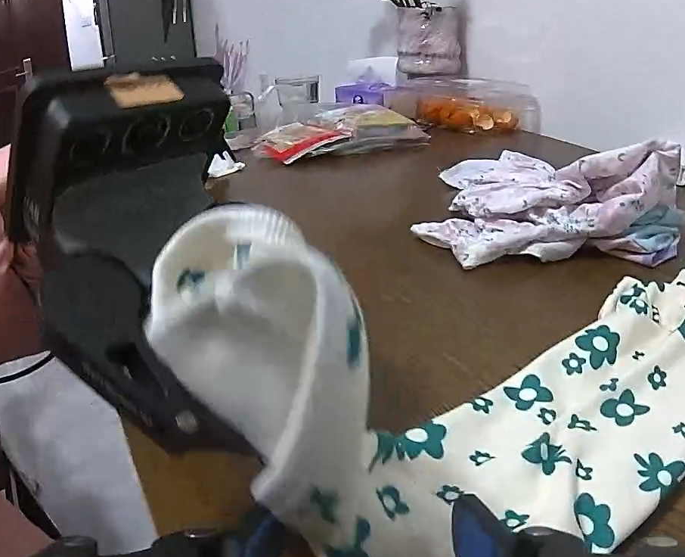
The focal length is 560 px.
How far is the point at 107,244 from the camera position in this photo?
0.697 feet

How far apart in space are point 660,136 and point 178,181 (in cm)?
79.6

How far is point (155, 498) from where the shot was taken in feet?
0.900

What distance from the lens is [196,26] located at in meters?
2.860

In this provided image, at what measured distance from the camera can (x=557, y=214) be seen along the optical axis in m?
0.499

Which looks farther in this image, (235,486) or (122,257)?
(235,486)

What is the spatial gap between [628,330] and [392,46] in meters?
1.248

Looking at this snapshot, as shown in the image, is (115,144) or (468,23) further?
(468,23)

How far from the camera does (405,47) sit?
3.703ft

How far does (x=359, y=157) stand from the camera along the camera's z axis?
85.1 cm

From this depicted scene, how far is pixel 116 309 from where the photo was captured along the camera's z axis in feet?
0.649

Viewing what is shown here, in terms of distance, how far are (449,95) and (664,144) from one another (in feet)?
2.157

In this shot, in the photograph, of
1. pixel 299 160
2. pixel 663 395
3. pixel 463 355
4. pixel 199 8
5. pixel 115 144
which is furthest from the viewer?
pixel 199 8

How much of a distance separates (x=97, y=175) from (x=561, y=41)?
92.8cm

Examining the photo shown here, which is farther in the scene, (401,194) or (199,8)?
(199,8)

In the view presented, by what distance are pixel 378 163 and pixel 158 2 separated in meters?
2.605

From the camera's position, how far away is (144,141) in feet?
0.702

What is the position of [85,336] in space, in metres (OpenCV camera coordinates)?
(-0.091, 0.018, 0.184)

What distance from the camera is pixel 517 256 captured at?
0.498m

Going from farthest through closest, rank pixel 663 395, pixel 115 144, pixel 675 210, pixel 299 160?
pixel 299 160 → pixel 675 210 → pixel 663 395 → pixel 115 144

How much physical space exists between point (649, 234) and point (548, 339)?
207 millimetres

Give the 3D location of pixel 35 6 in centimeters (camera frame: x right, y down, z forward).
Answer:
(-234.1, -217.9, 350.7)

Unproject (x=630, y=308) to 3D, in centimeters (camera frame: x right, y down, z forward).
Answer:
(19.1, 1.5, 34.2)
